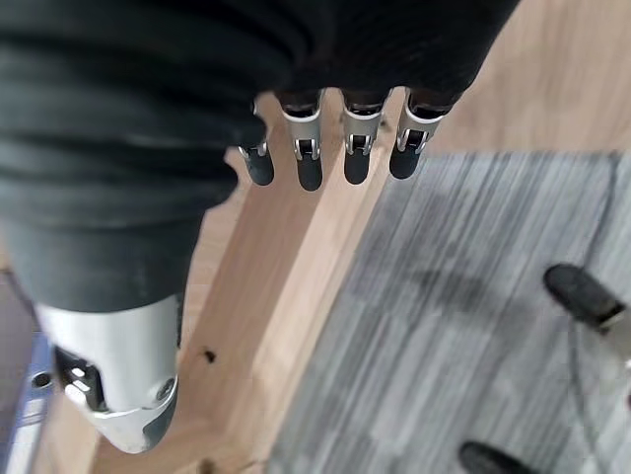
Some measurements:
Estimate depth: the surface at <550, 255>. Measure in millimetres. Digits only.
552
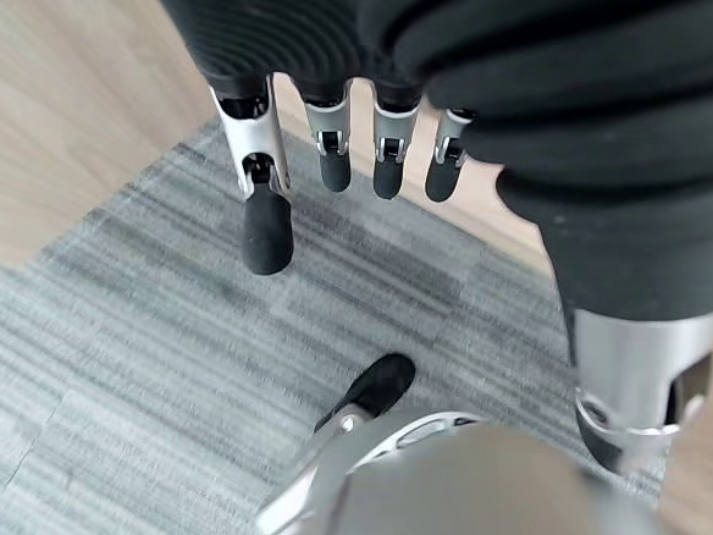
Estimate depth: the surface at <499, 472>. Measure in millimetres. Digits only.
161
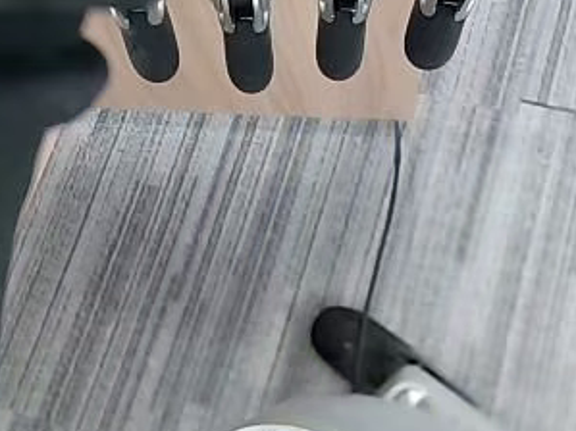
Estimate depth: the surface at <345, 122>. Measure in millimetres. Digits only.
696
